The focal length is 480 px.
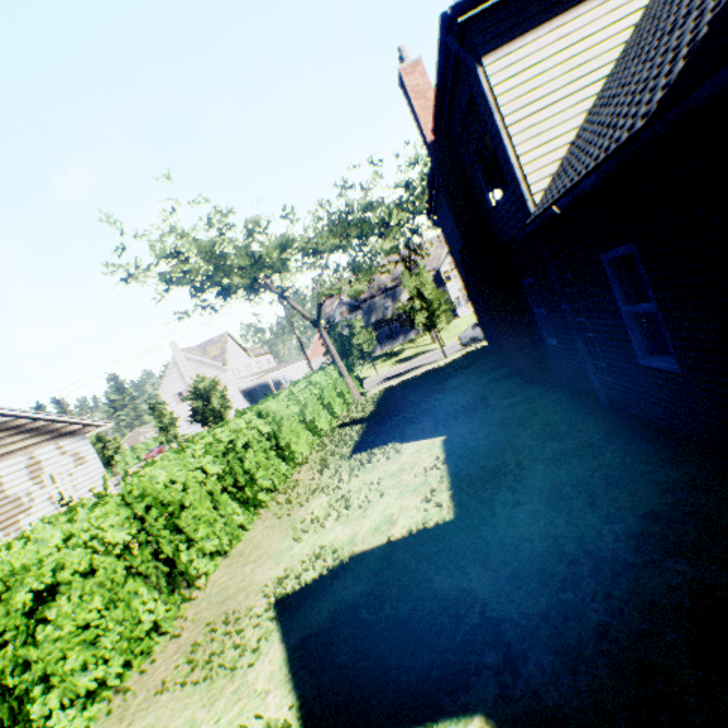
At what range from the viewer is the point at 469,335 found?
36.2 metres

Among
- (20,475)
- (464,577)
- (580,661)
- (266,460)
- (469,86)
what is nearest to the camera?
(580,661)

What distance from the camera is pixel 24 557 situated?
6.29 metres

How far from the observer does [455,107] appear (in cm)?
1126

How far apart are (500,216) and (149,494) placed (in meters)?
9.49

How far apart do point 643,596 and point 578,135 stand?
6.71m

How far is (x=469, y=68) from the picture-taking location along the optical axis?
913 centimetres

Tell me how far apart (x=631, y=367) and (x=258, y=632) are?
6.36 meters

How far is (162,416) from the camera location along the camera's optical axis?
49484mm

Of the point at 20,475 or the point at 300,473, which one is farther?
the point at 20,475

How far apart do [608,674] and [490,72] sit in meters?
8.55

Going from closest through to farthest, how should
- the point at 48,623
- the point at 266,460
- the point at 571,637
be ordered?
the point at 571,637 → the point at 48,623 → the point at 266,460

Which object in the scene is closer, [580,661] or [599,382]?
[580,661]

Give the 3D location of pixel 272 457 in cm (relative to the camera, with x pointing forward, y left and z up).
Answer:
(1386, 269, -278)

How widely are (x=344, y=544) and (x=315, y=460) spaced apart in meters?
7.75

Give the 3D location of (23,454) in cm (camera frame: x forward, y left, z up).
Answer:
(1730, 1263, -339)

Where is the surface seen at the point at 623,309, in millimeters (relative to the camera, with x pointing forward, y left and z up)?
(6576, -3463, 688)

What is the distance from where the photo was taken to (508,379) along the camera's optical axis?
14205 mm

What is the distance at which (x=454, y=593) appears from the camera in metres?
5.08

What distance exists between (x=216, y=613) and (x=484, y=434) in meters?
6.11

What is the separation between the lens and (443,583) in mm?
5372

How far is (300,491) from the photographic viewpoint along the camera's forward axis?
12.0 metres

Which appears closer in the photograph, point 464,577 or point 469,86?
point 464,577
